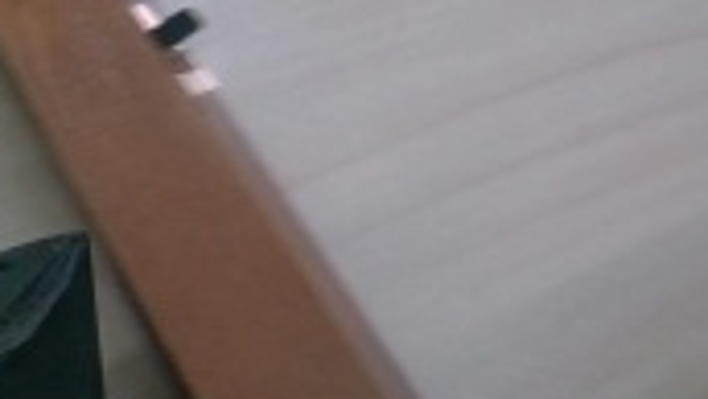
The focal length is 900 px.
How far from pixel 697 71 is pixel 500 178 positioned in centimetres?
6.2

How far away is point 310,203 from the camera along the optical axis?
0.147 m

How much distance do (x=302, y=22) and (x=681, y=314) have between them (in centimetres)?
8.7

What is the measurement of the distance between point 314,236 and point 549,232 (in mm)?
44

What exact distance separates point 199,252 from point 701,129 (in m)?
0.135

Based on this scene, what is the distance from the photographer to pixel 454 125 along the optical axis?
0.542 ft

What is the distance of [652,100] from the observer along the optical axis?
0.609 ft

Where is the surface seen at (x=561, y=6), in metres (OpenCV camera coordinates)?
(0.044, -0.041, 0.190)

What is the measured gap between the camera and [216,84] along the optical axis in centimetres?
15.1

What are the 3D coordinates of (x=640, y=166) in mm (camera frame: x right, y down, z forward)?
(56, -6, 176)

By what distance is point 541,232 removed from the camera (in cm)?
16.0

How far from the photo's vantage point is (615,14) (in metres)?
0.195

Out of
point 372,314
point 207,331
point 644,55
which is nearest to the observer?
point 207,331

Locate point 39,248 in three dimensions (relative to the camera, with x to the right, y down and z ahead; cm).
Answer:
(-3.1, 0.5, 8.8)

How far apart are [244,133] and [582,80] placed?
7.4cm

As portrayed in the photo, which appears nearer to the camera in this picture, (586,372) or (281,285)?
(281,285)

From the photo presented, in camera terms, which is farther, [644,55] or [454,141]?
[644,55]

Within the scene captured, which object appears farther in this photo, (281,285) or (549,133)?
(549,133)

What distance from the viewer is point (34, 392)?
0.076 metres

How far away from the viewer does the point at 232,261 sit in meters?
0.086

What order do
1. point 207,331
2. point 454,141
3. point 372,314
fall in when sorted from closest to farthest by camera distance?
point 207,331 < point 372,314 < point 454,141

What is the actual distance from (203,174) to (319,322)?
20mm

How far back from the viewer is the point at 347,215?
0.487 ft
